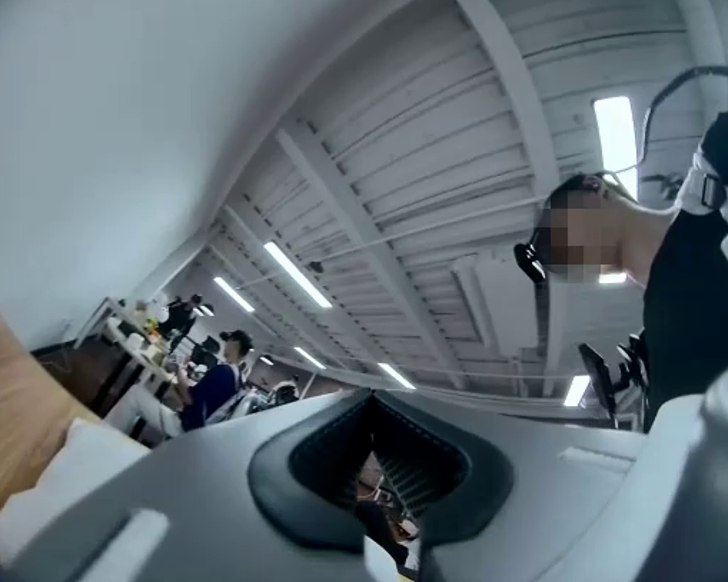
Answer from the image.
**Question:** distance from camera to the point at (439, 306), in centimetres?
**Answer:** I'd say 300.5 cm.

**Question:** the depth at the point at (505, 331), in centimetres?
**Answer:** Somewhere near 224.3 cm.

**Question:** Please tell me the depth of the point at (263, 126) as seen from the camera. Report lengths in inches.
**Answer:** Its depth is about 57.7 in.

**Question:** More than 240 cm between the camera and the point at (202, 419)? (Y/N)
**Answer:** N

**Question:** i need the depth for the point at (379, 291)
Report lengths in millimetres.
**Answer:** I'd estimate 3334 mm.

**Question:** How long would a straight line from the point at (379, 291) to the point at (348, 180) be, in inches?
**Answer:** It's about 69.1 in.

